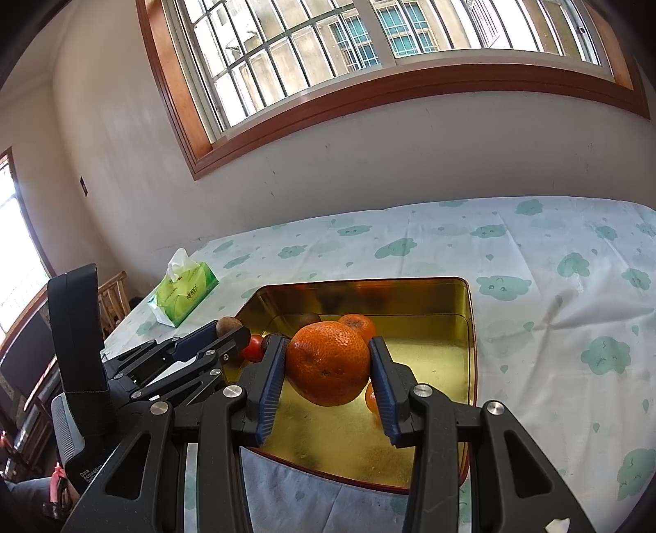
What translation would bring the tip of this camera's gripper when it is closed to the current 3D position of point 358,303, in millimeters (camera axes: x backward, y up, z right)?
(-137, 11, 32)

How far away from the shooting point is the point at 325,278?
369 mm

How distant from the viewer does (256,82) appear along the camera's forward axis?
71.4 cm

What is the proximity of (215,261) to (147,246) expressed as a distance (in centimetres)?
120.5

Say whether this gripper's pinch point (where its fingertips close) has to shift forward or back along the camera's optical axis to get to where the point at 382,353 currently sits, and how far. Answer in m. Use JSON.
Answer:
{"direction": "back", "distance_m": 0.029}

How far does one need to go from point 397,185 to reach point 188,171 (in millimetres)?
786

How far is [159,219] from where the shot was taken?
1.10m

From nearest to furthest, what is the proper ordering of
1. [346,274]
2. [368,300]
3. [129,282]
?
[368,300] < [346,274] < [129,282]

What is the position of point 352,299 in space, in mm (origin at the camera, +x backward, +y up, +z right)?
(-265, -21, 26)

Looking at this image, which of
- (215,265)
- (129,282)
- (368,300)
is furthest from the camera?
(129,282)

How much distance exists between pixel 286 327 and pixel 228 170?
0.68 meters

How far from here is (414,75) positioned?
15.20 inches

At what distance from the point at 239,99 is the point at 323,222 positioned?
0.72m

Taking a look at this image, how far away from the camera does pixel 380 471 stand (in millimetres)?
138

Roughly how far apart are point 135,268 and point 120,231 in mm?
382

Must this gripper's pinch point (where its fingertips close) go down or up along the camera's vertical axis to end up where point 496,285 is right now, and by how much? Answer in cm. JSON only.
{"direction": "up", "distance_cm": 2.9}

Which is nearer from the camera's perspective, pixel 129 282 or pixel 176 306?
pixel 176 306

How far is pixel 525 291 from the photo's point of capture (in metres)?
0.21

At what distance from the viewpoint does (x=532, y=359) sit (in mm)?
153

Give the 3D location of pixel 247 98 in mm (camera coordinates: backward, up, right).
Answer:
(-768, 710, -314)

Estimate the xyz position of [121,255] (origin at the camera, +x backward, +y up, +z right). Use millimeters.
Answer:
(-1742, 215, -1882)

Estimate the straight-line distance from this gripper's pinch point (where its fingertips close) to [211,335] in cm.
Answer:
12.5

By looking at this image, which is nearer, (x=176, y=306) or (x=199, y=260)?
(x=176, y=306)

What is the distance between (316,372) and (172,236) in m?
1.34

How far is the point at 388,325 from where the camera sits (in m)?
0.25

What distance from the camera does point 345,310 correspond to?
0.28m

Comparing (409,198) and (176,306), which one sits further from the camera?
(409,198)
